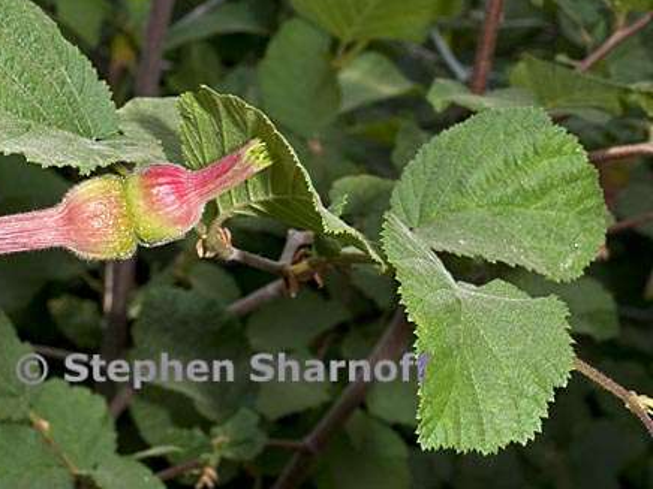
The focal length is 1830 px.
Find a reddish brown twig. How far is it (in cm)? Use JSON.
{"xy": [619, 394], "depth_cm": 35.4}
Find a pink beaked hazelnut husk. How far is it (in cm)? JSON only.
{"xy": [114, 211], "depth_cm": 33.8}
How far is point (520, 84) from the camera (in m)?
0.48
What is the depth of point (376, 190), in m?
0.45
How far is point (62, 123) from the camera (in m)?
0.36
